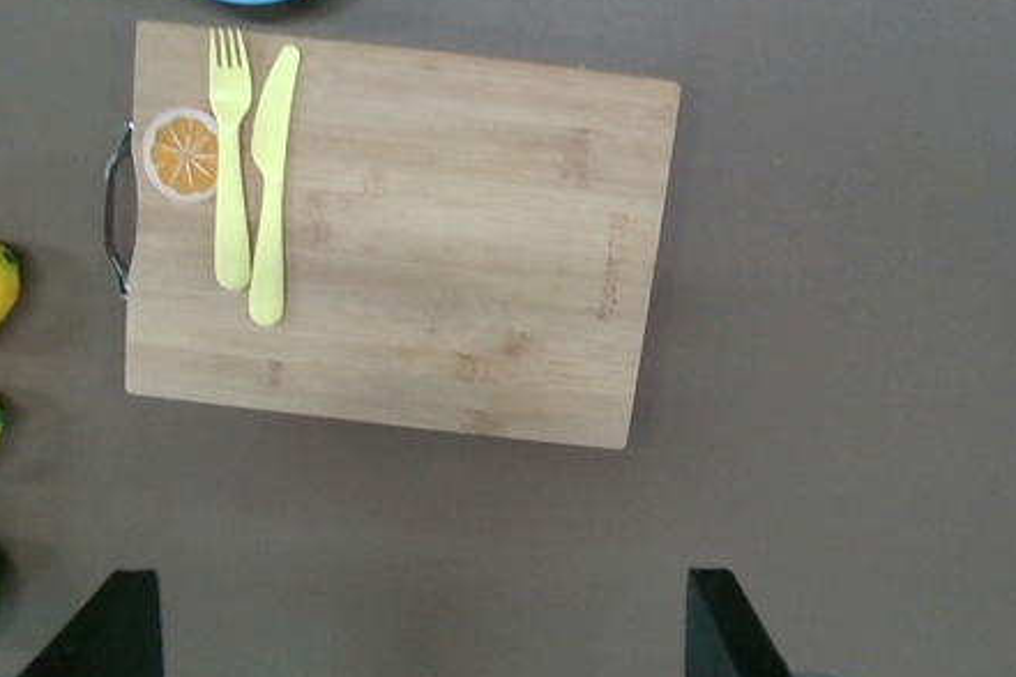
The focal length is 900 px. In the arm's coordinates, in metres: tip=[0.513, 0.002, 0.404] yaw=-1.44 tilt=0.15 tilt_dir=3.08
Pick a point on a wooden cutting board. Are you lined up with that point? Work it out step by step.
Wooden cutting board: at (478, 196)
Spot straight below the gripper: (482, 202)
Gap right in the picture: about -0.003 m
Gap up in the picture: about 0.003 m
Picture right, in the arm's axes = (cos(yaw), sin(yaw)) = (cos(-1.44), sin(-1.44)) = (0.130, -0.991)
Picture up, in the arm's axes = (-sin(yaw), cos(yaw)) = (0.991, 0.130)
Move = gap right * picture right + gap up * picture up = -0.003 * (0.130, -0.991) + 0.003 * (0.991, 0.130) = (0.003, 0.003) m
Goal = tip + move = (0.513, 0.002) + (0.003, 0.003) = (0.516, 0.005) m
Distance to move = sqrt(0.003^2 + 0.003^2) = 0.004 m
Lined up (within 0.02 m)? 0.004 < 0.02, so yes
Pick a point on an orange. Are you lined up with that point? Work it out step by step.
Orange: at (180, 143)
Spot straight below the gripper: (482, 202)
Gap right in the picture: about -0.180 m
Gap up in the picture: about 0.041 m
Picture right, in the arm's axes = (cos(yaw), sin(yaw)) = (cos(-1.44), sin(-1.44)) = (0.130, -0.991)
Picture up, in the arm's axes = (-sin(yaw), cos(yaw)) = (0.991, 0.130)
Move = gap right * picture right + gap up * picture up = -0.180 * (0.130, -0.991) + 0.041 * (0.991, 0.130) = (0.017, 0.184) m
Goal = tip + move = (0.513, 0.002) + (0.017, 0.184) = (0.530, 0.186) m
Distance to move = sqrt(0.017^2 + 0.184^2) = 0.185 m
Lined up (within 0.02 m)? 0.185 >= 0.02, so no
